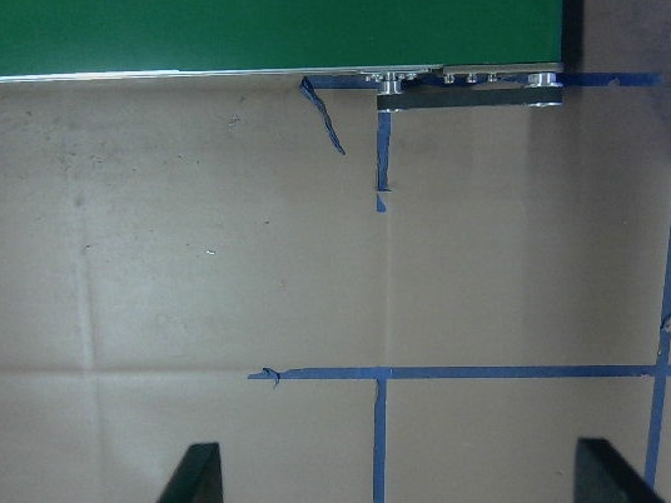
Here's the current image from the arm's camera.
Q1. What's the range from the camera to pixel (x=654, y=173)?
1: 45.5 cm
2: 20.9 cm
A1. 1

Q2. From the camera, how far is pixel (x=523, y=228)?
1: 46.7 cm
2: 91.3 cm
3: 178.4 cm
A2. 1

Q3. Quick one: pixel (x=369, y=404) nearer the lens than pixel (x=450, y=16)?
1: Yes
2: No
A3. 2

Q4. What is the true 3D distance from pixel (x=322, y=278) to pixel (x=426, y=493)?
1: 84.2 cm
2: 21.5 cm
3: 42.6 cm
A4. 2

Q5. Calculate the distance from pixel (x=523, y=228) to pixel (x=278, y=319).
1: 21.5 cm
2: 43.6 cm
A5. 1

Q6. Depth reading at pixel (x=426, y=493)?
1: 209.6 cm
2: 25.5 cm
3: 51.5 cm
4: 103.9 cm
A6. 3

